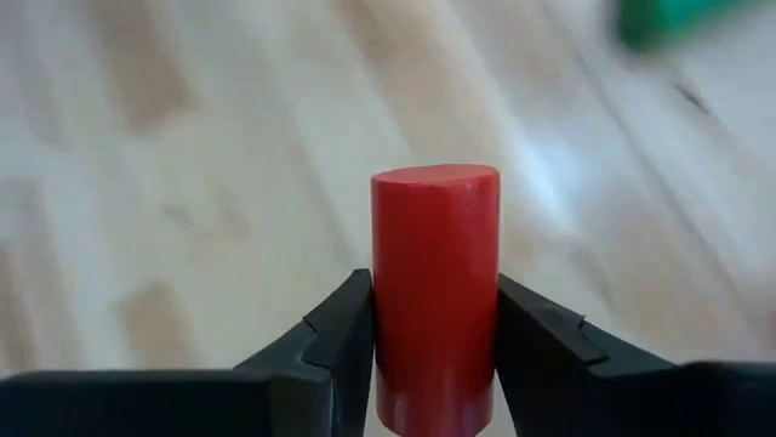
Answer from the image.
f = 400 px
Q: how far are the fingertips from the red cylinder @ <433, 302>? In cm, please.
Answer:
2.9 cm
